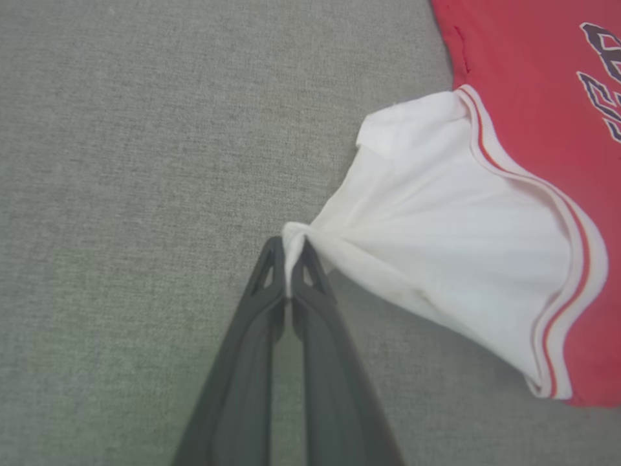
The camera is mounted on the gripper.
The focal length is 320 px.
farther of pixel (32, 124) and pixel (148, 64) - Pixel (148, 64)
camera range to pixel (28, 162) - 136 millimeters
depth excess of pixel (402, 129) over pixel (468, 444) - 33 millimeters
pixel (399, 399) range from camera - 129 millimeters
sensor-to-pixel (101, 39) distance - 170 millimeters
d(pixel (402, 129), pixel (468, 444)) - 143 millimeters
